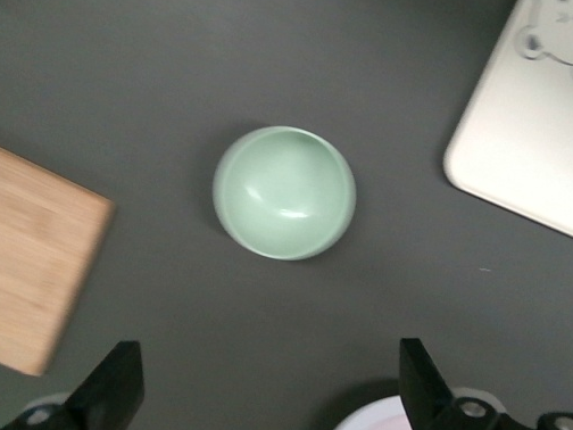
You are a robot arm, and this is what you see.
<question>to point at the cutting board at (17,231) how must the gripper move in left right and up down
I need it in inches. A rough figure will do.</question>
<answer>left: 12 inches and up: 0 inches</answer>
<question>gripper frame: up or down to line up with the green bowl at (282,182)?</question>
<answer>up</answer>
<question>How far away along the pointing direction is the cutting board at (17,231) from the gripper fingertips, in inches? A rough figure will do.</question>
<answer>13 inches</answer>
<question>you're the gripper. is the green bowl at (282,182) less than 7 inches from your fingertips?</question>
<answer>no</answer>
